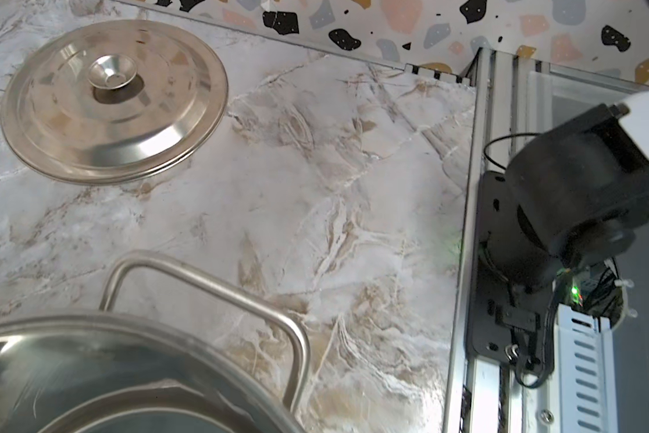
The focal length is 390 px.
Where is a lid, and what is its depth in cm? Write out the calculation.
Location: (114, 99)
Opposite edges: (1, 124), (226, 79)
Span in pixels = sqrt((226 - 1)^2 + (124 - 79)^2) = 229 px
True span ≈ 25.8 cm
Distance = focal length * true span / span in pixels = 390 * 25.8 / 229 = 43.9 cm
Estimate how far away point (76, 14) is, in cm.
53.7
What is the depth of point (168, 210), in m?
0.398
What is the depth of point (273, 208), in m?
0.405
